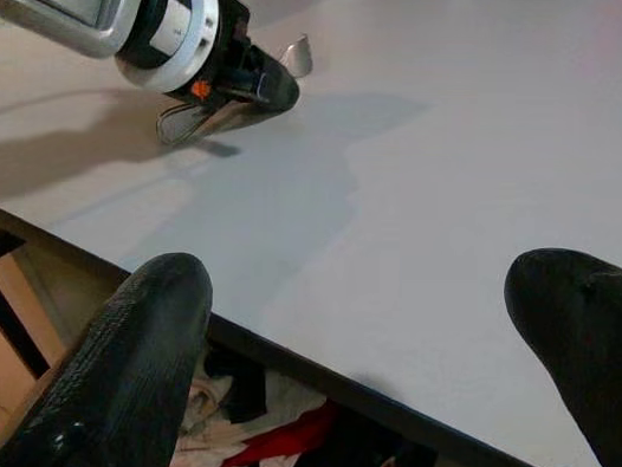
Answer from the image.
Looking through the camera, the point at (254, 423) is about 672mm away.
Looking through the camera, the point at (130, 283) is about 85mm away.
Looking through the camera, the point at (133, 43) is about 237mm away.
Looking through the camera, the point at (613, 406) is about 71mm away.
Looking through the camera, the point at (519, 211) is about 220mm away.
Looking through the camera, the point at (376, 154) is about 274mm away.
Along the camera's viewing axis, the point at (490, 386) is 155mm out.
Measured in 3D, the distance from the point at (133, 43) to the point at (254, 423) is 566mm.
